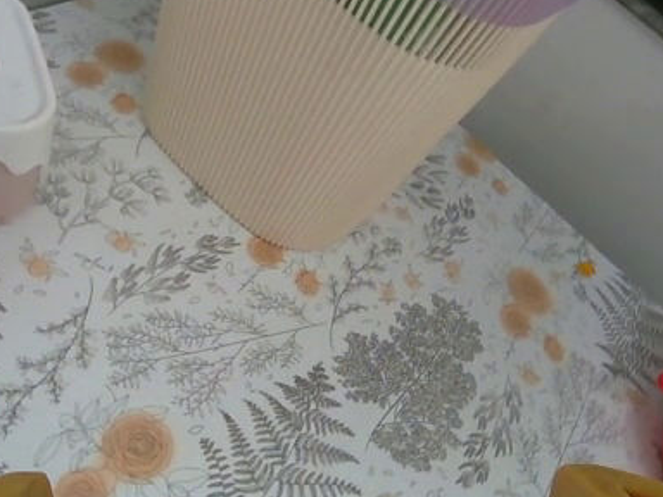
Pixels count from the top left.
<question>how much farther is the spot at (x=66, y=2) compared to the bin @ (x=382, y=44)
Answer in a sentence.</question>
<answer>The spot at (x=66, y=2) is 0.205 meters farther back.</answer>
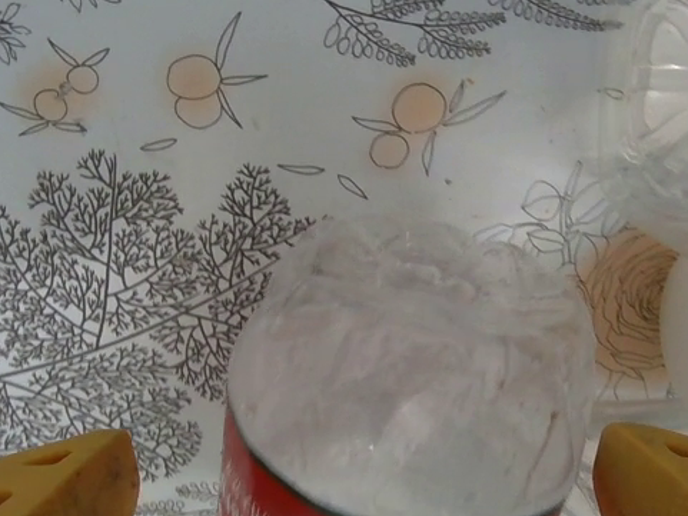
<question>how much farther is the spot at (x=614, y=409) compared to the spot at (x=478, y=163)
Answer in a sentence.</question>
<answer>The spot at (x=614, y=409) is 0.024 meters farther back.</answer>
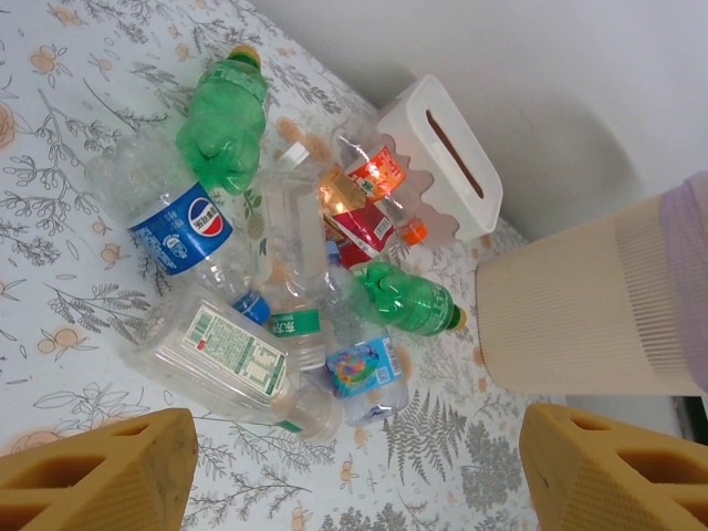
<question>how much farther is the tissue box @ (x=443, y=155) compared to the loose bottles @ (x=288, y=277)
Answer in a sentence.</question>
<answer>The tissue box @ (x=443, y=155) is 0.155 meters farther back.</answer>
